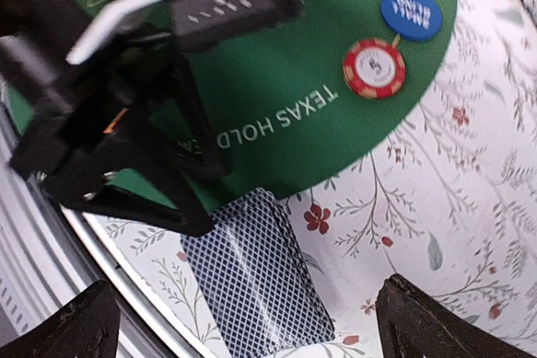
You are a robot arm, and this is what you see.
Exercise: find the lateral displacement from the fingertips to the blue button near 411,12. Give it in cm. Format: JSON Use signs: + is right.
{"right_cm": 12.2}

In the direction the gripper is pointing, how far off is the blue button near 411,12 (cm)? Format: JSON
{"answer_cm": 15.4}

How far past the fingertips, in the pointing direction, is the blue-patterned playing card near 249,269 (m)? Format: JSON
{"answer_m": 0.058}

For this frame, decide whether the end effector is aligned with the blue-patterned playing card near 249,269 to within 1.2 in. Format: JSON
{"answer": false}

